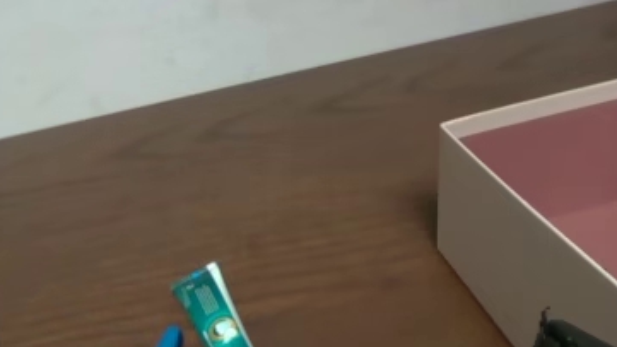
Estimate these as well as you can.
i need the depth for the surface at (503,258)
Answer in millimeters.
280
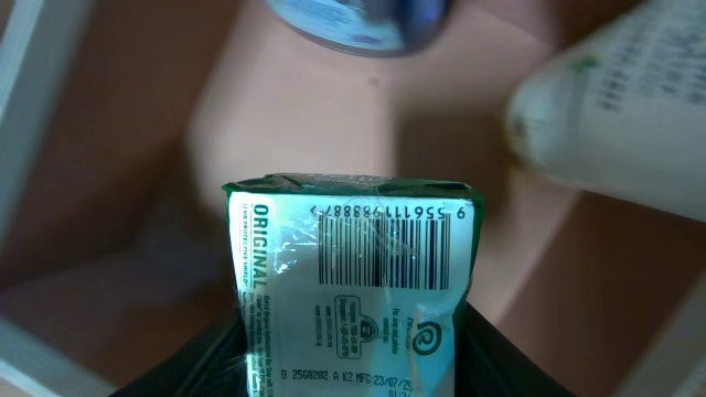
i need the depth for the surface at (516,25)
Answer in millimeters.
155
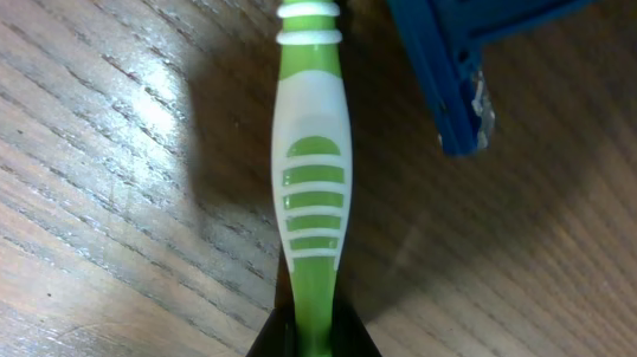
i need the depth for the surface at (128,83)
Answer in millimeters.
65
